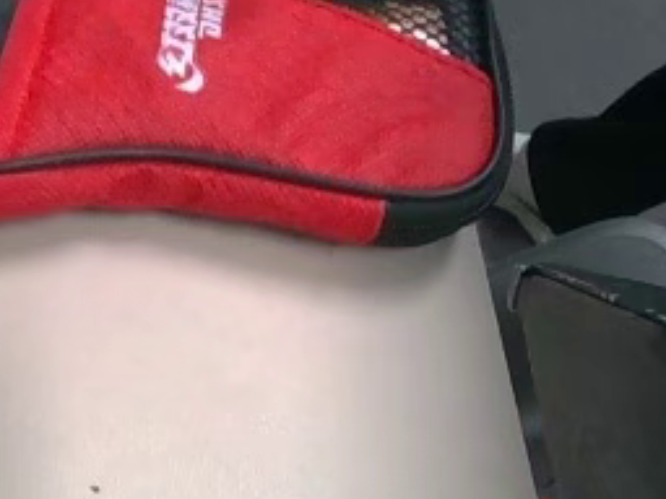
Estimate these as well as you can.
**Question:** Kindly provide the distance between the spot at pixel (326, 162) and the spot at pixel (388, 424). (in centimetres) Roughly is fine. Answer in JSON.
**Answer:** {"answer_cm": 6}

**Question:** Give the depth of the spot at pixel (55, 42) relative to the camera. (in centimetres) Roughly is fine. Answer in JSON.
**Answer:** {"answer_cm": 24}

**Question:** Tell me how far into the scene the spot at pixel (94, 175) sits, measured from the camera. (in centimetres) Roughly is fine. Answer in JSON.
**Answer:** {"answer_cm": 23}

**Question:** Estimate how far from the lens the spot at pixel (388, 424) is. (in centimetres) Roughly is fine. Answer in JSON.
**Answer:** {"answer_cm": 24}

